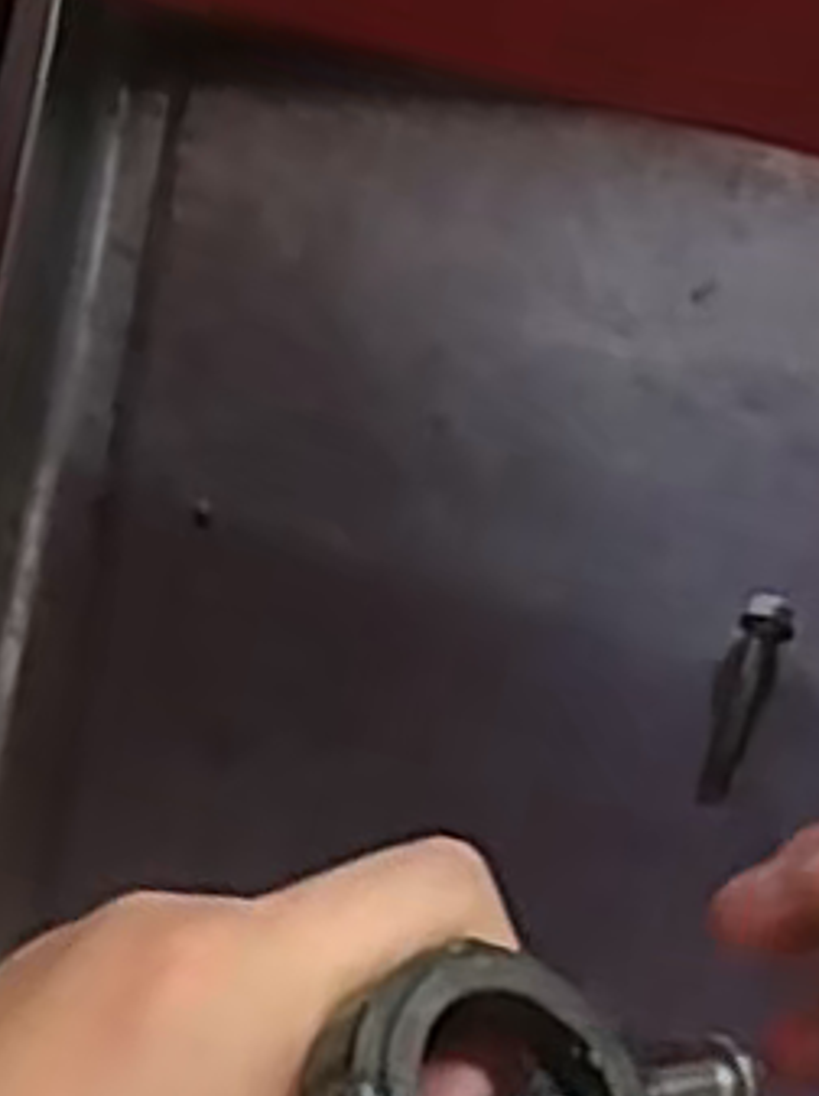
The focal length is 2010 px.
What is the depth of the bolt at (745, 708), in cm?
51.5
